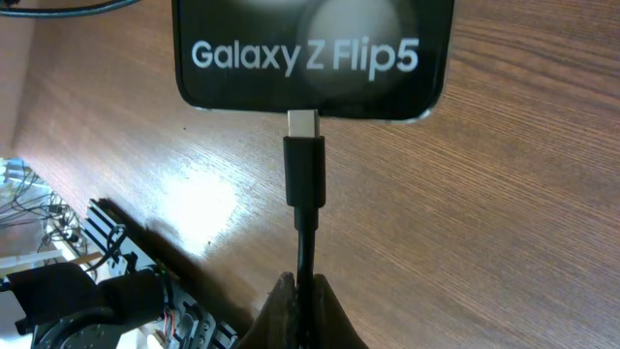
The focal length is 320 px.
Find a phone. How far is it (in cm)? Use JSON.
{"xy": [343, 58], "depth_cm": 7.3}
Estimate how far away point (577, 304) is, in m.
0.219
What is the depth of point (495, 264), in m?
0.242
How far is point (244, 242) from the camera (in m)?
0.360
